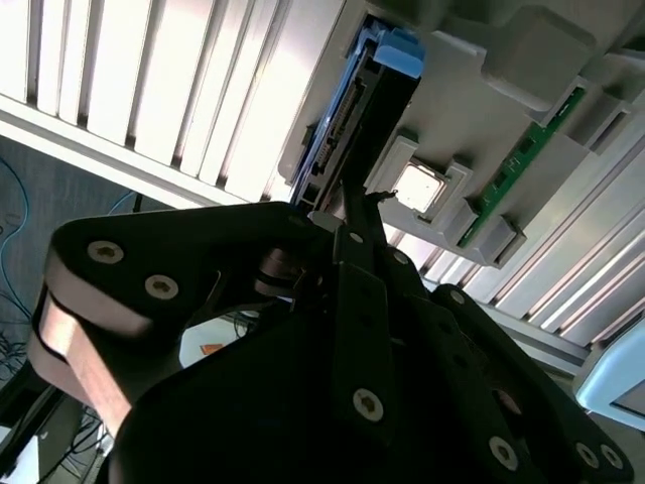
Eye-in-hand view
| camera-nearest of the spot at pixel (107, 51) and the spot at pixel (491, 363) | The spot at pixel (491, 363). |
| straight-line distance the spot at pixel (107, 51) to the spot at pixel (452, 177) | 271mm. |
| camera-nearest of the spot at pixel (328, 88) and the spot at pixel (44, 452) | The spot at pixel (328, 88). |
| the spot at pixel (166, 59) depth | 288mm. |
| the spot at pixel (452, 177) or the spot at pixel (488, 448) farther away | The spot at pixel (452, 177). |
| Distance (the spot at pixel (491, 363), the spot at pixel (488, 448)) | 41mm. |
